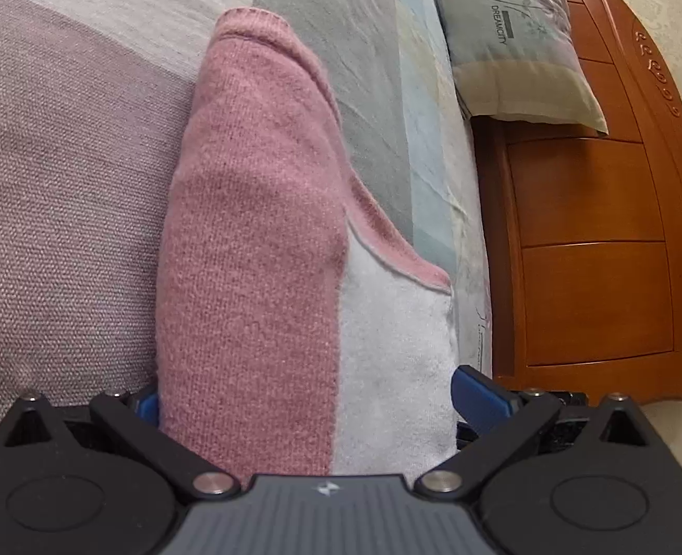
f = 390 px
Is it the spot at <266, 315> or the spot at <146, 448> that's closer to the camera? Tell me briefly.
Should be the spot at <146, 448>.

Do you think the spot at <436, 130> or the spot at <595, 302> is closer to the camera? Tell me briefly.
the spot at <436, 130>

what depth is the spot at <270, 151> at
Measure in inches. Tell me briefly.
4.8 in or so.

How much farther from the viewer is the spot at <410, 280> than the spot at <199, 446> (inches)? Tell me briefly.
My estimate is 6.1 in.

